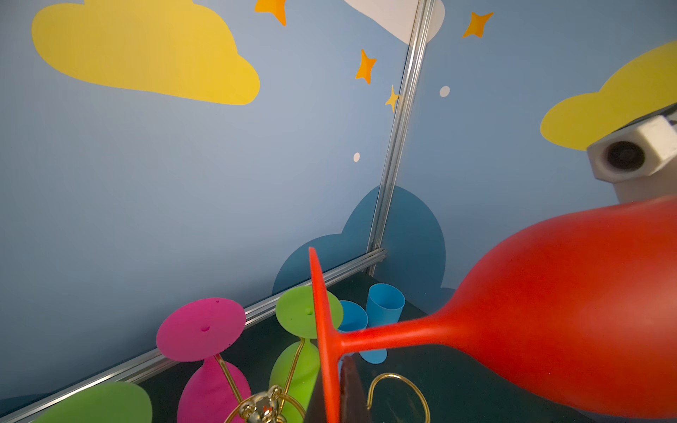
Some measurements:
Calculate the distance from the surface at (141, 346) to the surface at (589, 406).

596 mm

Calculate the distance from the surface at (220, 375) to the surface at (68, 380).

349 mm

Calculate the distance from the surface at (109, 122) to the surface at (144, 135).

36 mm

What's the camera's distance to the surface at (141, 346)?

447 mm

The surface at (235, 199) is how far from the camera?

462 mm

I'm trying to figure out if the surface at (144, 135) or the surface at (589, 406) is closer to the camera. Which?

The surface at (589, 406)

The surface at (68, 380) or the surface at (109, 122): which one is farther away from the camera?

The surface at (68, 380)

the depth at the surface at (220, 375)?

250 mm

